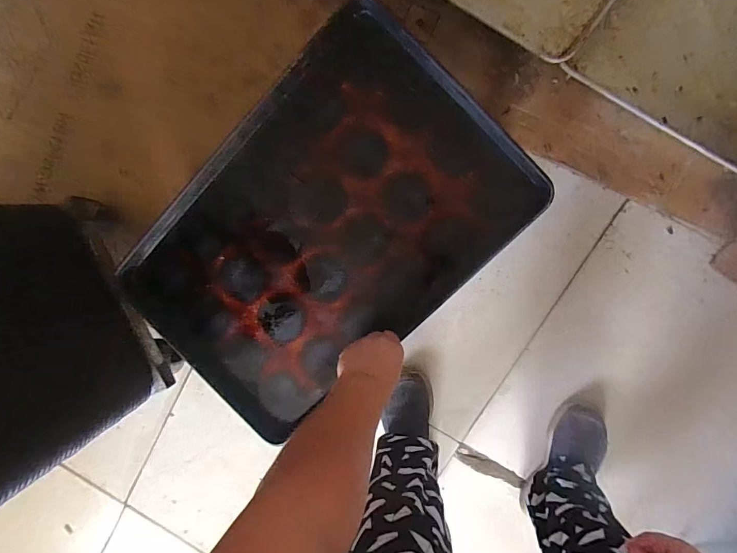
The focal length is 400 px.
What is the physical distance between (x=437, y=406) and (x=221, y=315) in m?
0.477

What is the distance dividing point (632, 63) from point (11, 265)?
101.1 cm

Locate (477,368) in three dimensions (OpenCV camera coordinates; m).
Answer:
(0.226, 0.191, 0.831)

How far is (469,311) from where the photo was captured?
81.4 centimetres

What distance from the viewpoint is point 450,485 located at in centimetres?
87.6

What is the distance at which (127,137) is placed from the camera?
82.0 cm

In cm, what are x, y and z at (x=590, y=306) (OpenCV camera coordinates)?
(43.1, 5.8, 76.8)

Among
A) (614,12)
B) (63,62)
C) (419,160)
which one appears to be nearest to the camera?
(419,160)

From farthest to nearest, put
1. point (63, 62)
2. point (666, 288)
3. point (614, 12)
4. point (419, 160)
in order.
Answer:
point (63, 62)
point (666, 288)
point (614, 12)
point (419, 160)

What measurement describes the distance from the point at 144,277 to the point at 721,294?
103.2cm

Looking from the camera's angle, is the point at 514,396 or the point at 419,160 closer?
the point at 419,160

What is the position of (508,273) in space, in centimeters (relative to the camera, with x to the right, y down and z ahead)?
(28.0, -0.7, 79.1)

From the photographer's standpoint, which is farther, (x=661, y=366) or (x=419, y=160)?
(x=661, y=366)

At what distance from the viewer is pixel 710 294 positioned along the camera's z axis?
73.5 cm

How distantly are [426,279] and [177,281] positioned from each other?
415 millimetres

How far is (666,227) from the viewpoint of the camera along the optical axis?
0.727 m

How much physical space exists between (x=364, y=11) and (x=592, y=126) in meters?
0.456

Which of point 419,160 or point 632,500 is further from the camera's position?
point 632,500

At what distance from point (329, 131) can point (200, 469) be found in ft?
2.727

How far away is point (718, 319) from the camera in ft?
2.433

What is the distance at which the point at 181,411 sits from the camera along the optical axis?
0.967 m

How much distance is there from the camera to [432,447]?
0.753 m

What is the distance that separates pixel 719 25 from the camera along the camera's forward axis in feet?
2.132
